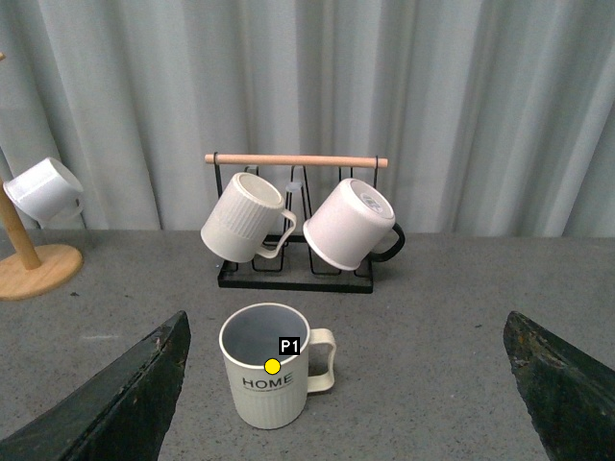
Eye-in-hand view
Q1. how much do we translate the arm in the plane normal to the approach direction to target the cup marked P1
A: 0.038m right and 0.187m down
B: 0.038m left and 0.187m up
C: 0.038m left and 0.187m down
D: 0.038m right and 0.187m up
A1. C

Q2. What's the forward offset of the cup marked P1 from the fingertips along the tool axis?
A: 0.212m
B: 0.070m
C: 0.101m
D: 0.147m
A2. D

